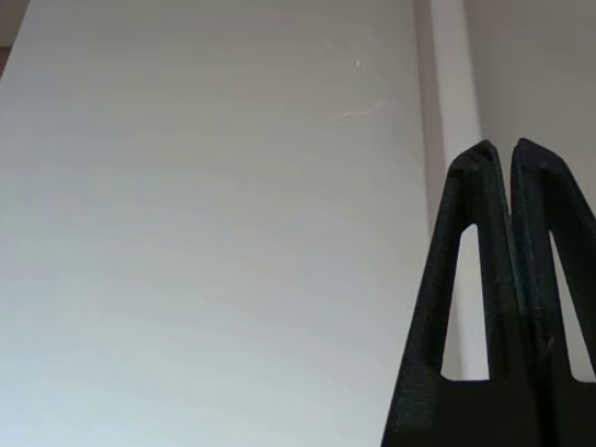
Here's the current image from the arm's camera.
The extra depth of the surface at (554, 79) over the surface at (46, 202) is 6 centimeters.
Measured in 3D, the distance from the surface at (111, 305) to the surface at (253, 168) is 9 centimeters.
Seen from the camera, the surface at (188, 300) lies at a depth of 31 centimeters.
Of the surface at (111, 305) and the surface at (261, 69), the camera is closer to the surface at (111, 305).
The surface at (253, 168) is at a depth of 34 centimeters.
